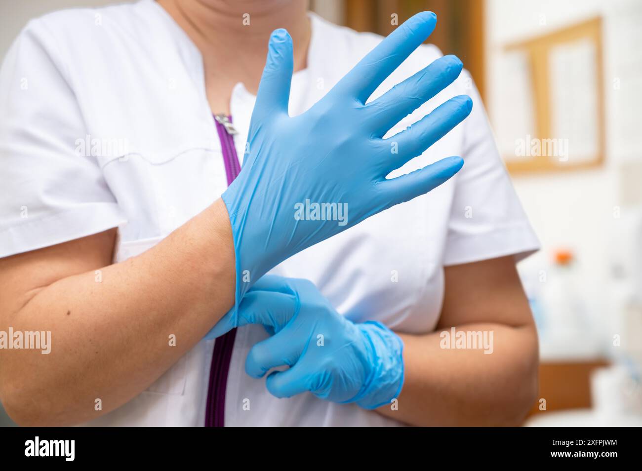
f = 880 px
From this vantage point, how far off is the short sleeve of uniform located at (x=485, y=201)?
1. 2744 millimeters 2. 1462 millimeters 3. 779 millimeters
3.
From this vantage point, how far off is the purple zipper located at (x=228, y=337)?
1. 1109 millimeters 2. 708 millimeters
2.
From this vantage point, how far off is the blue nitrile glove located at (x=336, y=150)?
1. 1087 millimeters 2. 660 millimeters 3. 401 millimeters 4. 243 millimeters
2.
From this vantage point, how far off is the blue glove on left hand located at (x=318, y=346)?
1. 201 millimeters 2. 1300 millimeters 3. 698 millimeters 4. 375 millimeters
3.
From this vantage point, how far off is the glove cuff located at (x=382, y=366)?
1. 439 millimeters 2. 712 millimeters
2.
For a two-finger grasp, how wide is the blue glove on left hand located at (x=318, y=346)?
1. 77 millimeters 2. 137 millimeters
1.
